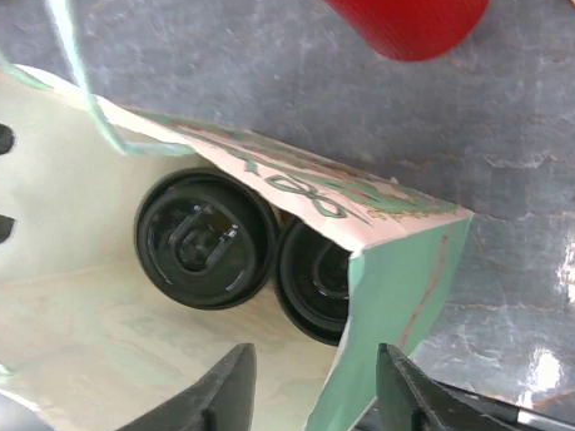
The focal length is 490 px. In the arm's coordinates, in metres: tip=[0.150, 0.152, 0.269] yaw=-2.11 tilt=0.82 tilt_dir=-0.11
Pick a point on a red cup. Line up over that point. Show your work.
Red cup: pixel (412, 21)
Where the gripper would land: (454, 270)
Error right in the image ≈ -0.015 m
Error up in the image ≈ 0.160 m
Image right, in the arm's axes = (cos(yaw), sin(yaw)) = (cos(-2.11), sin(-2.11)) = (-0.513, -0.858)
Image up, in the arm's axes = (-sin(yaw), cos(yaw)) = (0.858, -0.513)
Move = error right × image right + error up × image up = -0.015 × (-0.513, -0.858) + 0.160 × (0.858, -0.513) = (0.145, -0.069) m
Target = tip + move = (0.150, 0.152) + (0.145, -0.069) = (0.295, 0.083) m
Distance to move = √(0.145² + (-0.069)²) = 0.161 m
Lined up before moving (within 0.02 m)? 0.161 ≥ 0.02, so no
